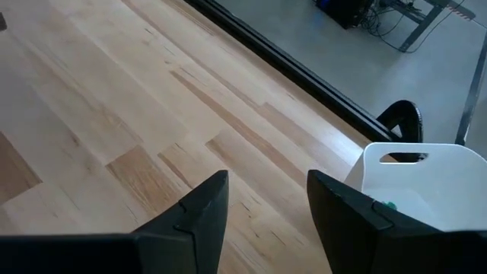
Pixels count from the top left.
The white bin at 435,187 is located 27.6 cm from the end effector's fingertips.
